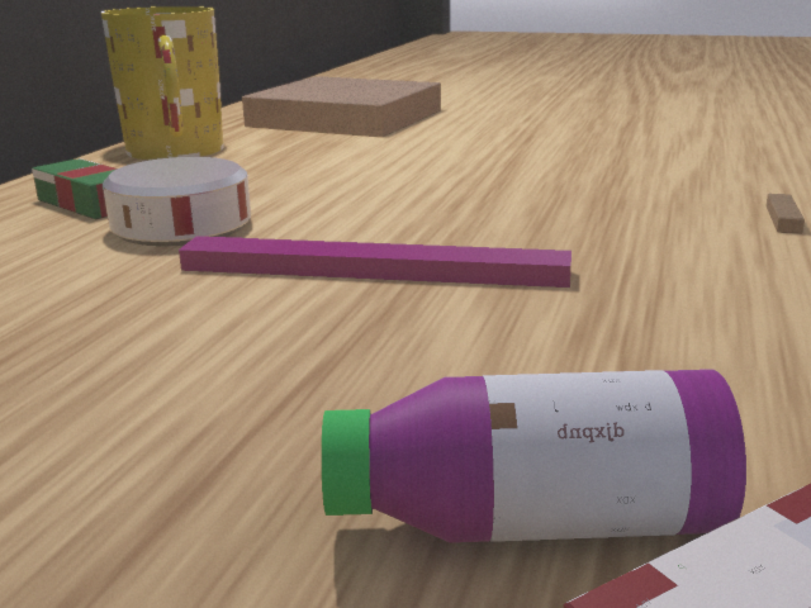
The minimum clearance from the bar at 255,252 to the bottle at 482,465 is 16.8 centimeters.
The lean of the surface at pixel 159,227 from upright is 0 deg.
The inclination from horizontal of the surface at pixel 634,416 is 33 deg.
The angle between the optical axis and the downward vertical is 68 deg.
